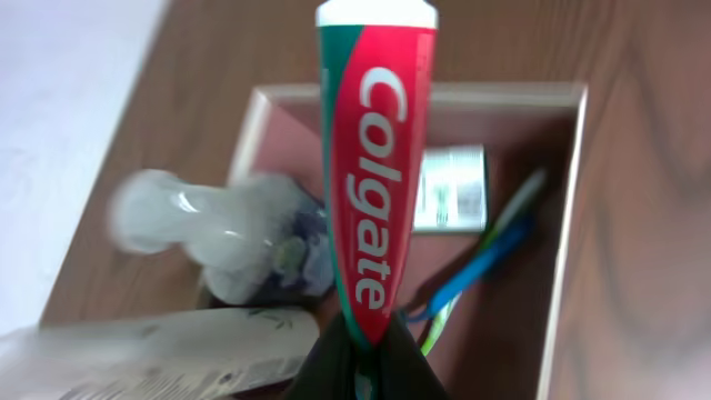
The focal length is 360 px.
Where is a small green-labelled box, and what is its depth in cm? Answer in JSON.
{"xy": [451, 190], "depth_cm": 23.1}
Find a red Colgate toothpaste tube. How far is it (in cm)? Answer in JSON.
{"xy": [372, 167], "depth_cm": 6.2}
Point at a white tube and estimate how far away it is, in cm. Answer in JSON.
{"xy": [146, 350], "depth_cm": 13.5}
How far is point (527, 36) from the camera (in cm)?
26.5
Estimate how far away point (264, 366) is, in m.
0.195
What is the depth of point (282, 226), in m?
0.197
